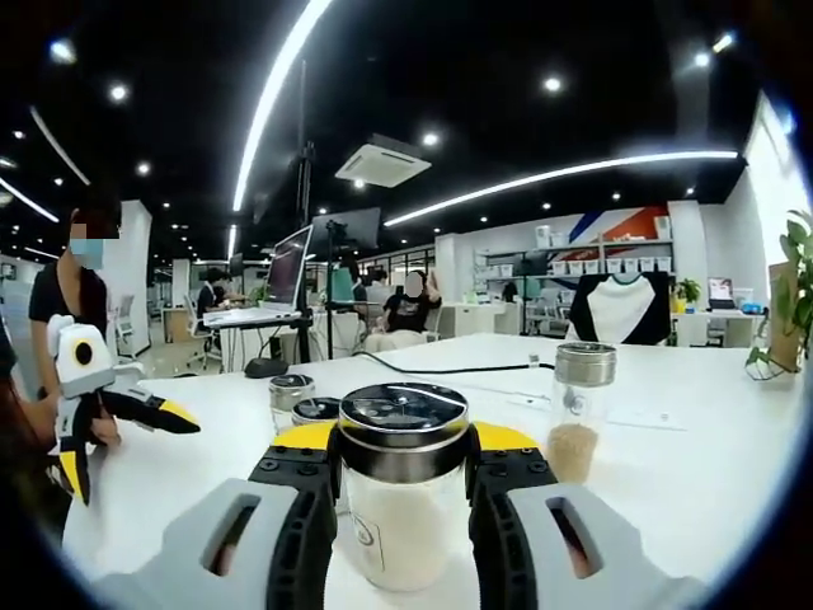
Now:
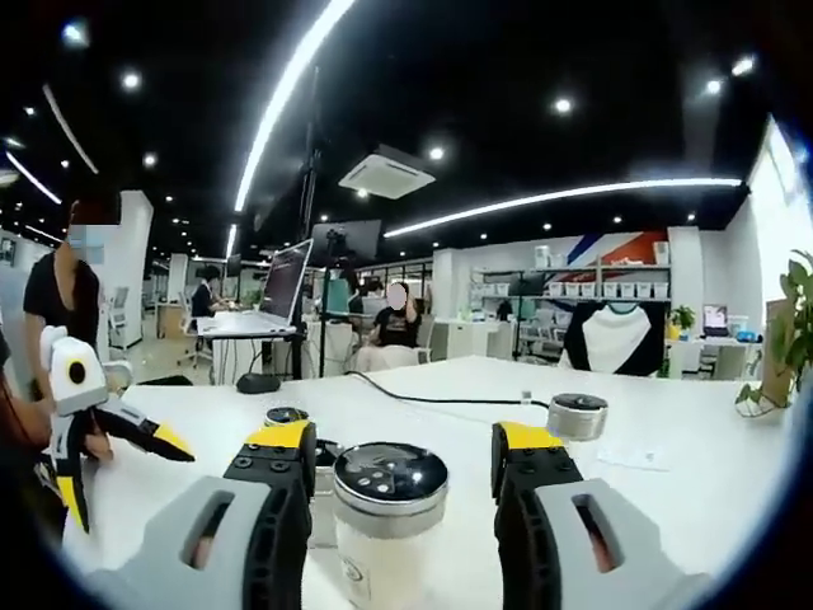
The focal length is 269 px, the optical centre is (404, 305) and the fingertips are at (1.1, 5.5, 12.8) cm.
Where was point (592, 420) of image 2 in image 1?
[602, 362]
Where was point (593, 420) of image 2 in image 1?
[603, 362]
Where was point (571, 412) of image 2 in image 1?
[579, 355]
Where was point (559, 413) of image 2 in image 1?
[568, 359]
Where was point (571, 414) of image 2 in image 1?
[579, 358]
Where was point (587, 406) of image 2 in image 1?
[595, 349]
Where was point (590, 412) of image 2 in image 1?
[599, 355]
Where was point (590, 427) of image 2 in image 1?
[600, 371]
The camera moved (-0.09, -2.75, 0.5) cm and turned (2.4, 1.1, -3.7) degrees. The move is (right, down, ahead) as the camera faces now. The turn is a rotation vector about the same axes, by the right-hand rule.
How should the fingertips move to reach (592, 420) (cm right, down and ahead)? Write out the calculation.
In image 1: (602, 362)
Lens distortion: too large to triangulate
Estimated depth ≈ 15.2 cm
Right of the camera ≈ 14.2 cm
Down from the camera ≈ 8.6 cm
From the fingertips = (right, down, depth) − fingertips = (14.2, 8.6, 15.2) − (1.1, 5.5, 12.8) = (13.1, 3.1, 2.4) cm
Would the fingertips close on that exact spot? no
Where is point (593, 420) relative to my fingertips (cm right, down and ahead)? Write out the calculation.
In image 1: (603, 362)
Lens distortion: too large to triangulate
Estimated depth ≈ 15.1 cm
Right of the camera ≈ 14.3 cm
Down from the camera ≈ 8.6 cm
From the fingertips = (right, down, depth) − fingertips = (14.3, 8.6, 15.1) − (1.1, 5.5, 12.8) = (13.2, 3.1, 2.3) cm
Would the fingertips close on that exact spot? no
